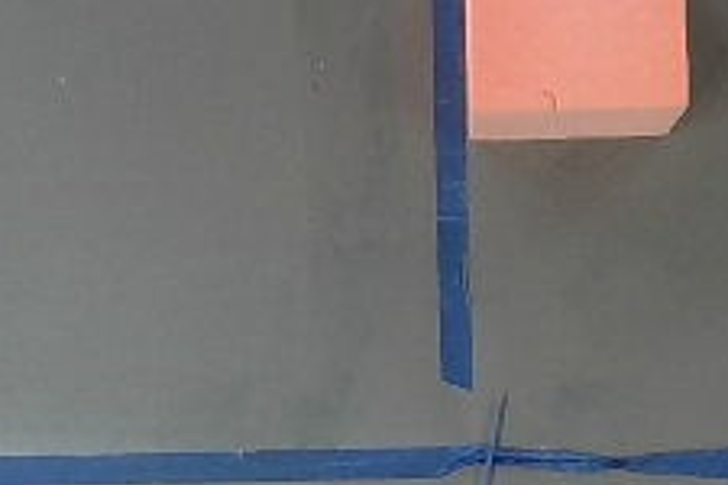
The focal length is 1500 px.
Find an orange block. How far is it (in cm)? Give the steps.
Position in the image: (577, 33)
Endpoints: (467, 12), (684, 12)
Size in the image = 684 - 467 = 217 px
Real size ≈ 6.0 cm
Distance = focal length · real size / size in the image = 1500 · 6.0 / 217 = 41.5 cm
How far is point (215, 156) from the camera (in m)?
0.475
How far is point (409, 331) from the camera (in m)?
0.477
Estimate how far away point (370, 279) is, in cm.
47.6
